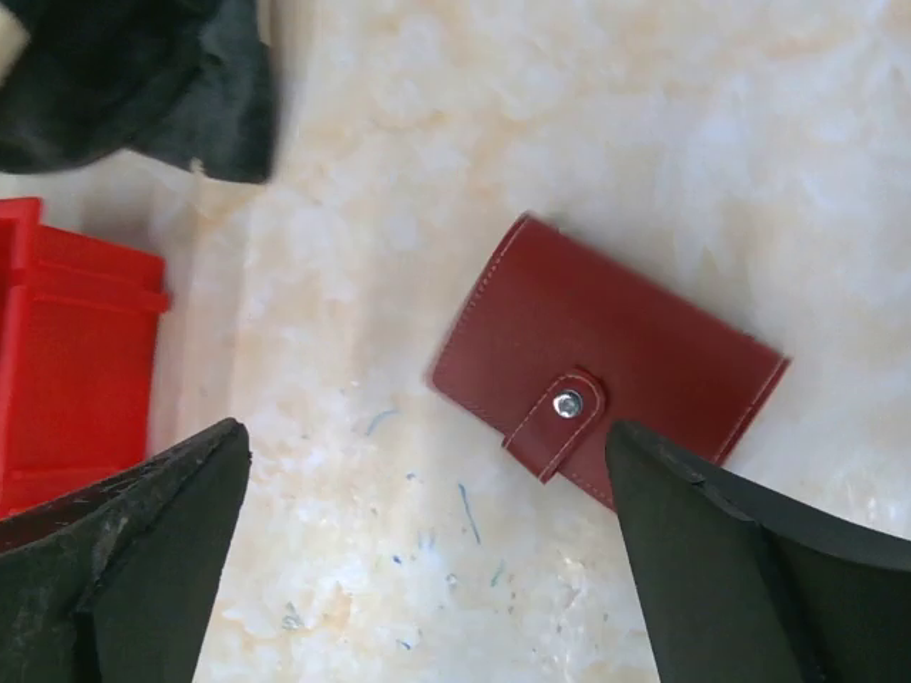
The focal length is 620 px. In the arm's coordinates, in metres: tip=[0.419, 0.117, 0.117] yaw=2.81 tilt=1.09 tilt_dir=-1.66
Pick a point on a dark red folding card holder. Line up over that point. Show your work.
Dark red folding card holder: at (578, 349)
Spot straight below the gripper: (519, 437)
Error right in the image ≈ 0.022 m
Error up in the image ≈ 0.029 m
Image right, in the arm's axes = (cos(yaw), sin(yaw)) = (cos(2.81), sin(2.81)) = (-0.946, 0.326)
Image up, in the arm's axes = (-sin(yaw), cos(yaw)) = (-0.326, -0.946)
Move = error right · image right + error up · image up = 0.022 · (-0.946, 0.326) + 0.029 · (-0.326, -0.946) = (-0.030, -0.020) m
New position = tip + move = (0.419, 0.117) + (-0.030, -0.020) = (0.389, 0.097) m
Distance to move = √((-0.030)² + (-0.020)²) = 0.036 m
Lined up already (within 0.02 m)? 0.036 ≥ 0.02, so no
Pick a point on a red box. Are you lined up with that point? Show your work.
Red box: at (0, 406)
Spot straight below the gripper: (519, 437)
Error right in the image ≈ -0.205 m
Error up in the image ≈ 0.013 m
Image right, in the arm's axes = (cos(yaw), sin(yaw)) = (cos(2.81), sin(2.81)) = (-0.946, 0.326)
Image up, in the arm's axes = (-sin(yaw), cos(yaw)) = (-0.326, -0.946)
Move = error right · image right + error up · image up = -0.205 · (-0.946, 0.326) + 0.013 · (-0.326, -0.946) = (0.190, -0.079) m
New position = tip + move = (0.419, 0.117) + (0.190, -0.079) = (0.609, 0.038) m
Distance to move = √(0.190² + (-0.079)²) = 0.206 m
Lined up (within 0.02 m)? 0.206 ≥ 0.02, so no
